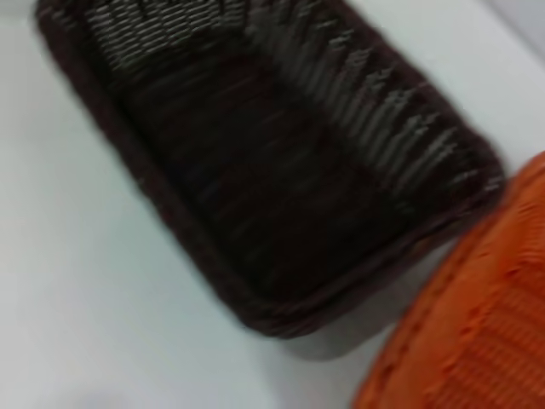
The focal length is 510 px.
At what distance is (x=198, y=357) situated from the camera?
1.102 feet

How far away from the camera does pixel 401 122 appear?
1.288 ft

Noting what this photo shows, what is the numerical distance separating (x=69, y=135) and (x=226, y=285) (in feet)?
0.712

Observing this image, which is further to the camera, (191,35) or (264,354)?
(191,35)

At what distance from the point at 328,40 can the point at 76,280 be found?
0.867 ft

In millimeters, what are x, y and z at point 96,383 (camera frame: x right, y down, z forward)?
(-113, 111, 324)

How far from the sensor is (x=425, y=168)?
389mm

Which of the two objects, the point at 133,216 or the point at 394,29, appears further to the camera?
the point at 394,29

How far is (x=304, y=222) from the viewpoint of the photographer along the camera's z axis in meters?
0.399

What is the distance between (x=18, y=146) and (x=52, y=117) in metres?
0.035

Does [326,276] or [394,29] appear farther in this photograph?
[394,29]

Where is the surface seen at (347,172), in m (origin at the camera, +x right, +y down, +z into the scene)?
(0.057, -0.027, 0.425)

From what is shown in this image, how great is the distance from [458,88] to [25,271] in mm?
405

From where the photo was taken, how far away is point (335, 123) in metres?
0.443

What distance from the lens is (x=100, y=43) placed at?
415mm

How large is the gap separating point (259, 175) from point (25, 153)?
180 mm

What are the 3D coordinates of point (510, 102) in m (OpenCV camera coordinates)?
(0.221, -0.098, 0.496)

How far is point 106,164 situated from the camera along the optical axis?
394 mm

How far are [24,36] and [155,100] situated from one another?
13.4 centimetres

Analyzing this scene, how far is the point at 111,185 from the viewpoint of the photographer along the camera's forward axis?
386mm

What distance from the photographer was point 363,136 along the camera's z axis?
1.399ft
